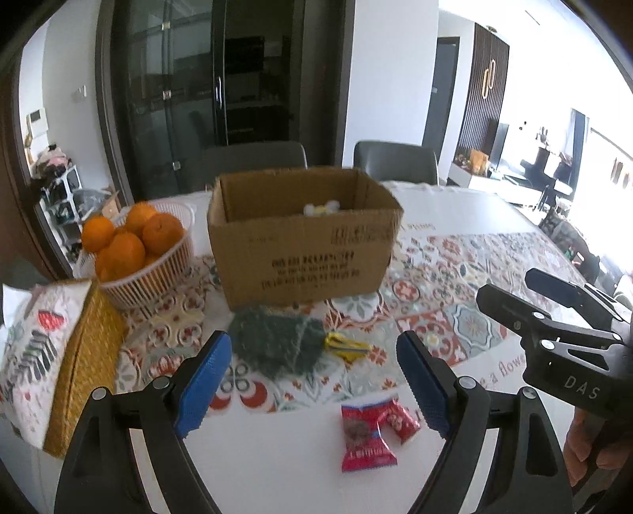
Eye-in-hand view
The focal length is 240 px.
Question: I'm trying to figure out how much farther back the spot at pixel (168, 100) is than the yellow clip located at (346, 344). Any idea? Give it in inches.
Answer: 28.9 inches

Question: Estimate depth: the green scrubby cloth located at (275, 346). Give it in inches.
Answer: 10.8 inches

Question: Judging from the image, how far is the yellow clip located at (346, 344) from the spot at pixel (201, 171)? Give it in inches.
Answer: 24.3 inches

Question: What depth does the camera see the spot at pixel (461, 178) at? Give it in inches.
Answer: 88.6 inches

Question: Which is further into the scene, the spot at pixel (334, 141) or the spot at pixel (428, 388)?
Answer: the spot at pixel (334, 141)

